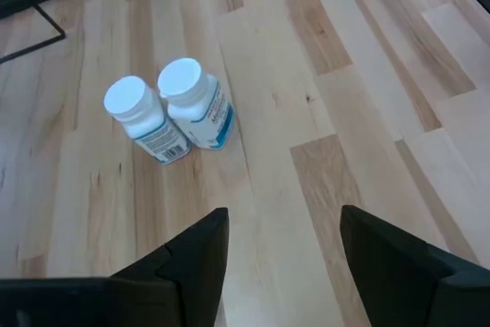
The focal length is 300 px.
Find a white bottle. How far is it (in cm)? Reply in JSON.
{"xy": [131, 102], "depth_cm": 24.4}
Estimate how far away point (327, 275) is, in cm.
23.0
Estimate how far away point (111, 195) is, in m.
0.311
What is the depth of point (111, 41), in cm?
42.7
